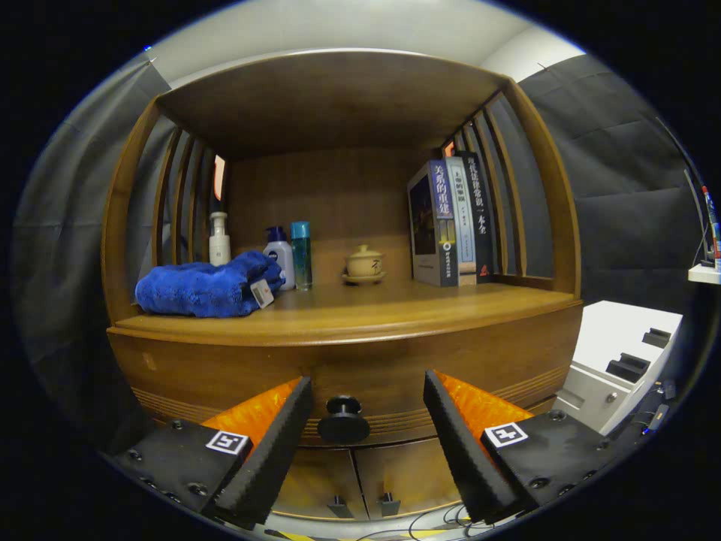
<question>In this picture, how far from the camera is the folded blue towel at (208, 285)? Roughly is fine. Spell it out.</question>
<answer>twenty-two centimetres</answer>
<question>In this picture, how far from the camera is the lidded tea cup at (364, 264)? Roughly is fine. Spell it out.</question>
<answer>forty-seven centimetres</answer>
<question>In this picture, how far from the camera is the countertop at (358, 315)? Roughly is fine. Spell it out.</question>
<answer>twenty-four centimetres</answer>
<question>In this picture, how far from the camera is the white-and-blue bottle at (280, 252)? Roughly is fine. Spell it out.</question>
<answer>forty-six centimetres</answer>
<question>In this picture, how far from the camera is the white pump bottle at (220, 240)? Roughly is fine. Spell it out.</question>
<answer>forty-four centimetres</answer>
